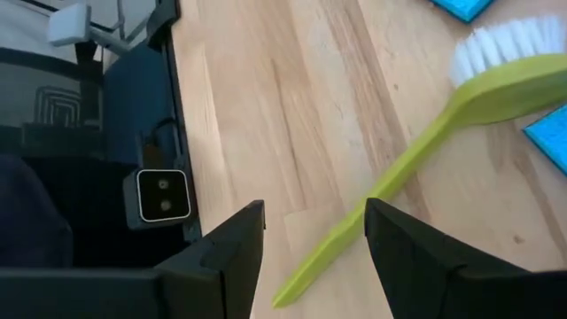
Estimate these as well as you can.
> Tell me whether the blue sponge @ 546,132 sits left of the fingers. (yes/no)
No.
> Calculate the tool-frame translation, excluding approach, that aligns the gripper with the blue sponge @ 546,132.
9.0 centimeters to the right; 2.8 centimeters up.
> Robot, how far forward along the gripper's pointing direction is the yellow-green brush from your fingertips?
1.0 centimeters.
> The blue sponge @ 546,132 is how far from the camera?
10.9 centimeters.
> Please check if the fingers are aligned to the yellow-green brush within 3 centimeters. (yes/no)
No.
